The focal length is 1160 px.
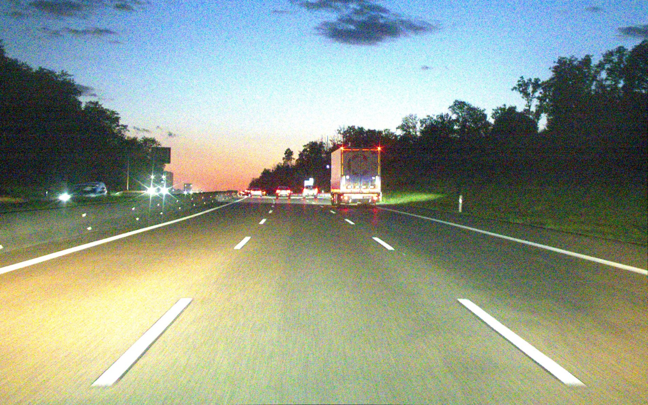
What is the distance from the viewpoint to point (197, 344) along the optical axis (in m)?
10.3

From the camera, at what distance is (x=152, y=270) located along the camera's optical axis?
723 inches

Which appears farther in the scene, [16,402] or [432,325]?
[432,325]

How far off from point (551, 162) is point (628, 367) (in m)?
65.4

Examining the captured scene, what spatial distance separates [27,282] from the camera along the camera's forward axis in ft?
53.3

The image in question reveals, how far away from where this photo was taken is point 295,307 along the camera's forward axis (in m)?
13.1

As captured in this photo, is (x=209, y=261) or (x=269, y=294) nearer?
(x=269, y=294)

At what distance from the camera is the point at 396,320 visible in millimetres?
12121

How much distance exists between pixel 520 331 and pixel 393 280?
542 cm

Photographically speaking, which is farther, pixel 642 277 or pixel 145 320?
pixel 642 277

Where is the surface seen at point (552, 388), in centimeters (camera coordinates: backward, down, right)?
(-820, 134, 164)

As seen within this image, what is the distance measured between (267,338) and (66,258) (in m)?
11.1

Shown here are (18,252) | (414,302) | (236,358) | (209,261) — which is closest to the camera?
(236,358)

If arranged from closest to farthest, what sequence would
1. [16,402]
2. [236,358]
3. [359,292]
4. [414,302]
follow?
[16,402] → [236,358] → [414,302] → [359,292]

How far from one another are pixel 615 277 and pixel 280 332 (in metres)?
7.86

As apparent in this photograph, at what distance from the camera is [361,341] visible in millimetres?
10590

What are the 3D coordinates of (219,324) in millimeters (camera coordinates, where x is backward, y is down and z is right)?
(-11748, 1271, -1037)

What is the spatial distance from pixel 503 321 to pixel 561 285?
4224mm

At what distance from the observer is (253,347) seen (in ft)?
33.4

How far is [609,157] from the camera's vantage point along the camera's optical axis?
203 ft

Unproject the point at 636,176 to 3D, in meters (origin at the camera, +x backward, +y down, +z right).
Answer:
(-50.10, -0.97, 13.62)

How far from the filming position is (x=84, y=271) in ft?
60.0

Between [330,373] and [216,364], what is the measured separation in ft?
3.20
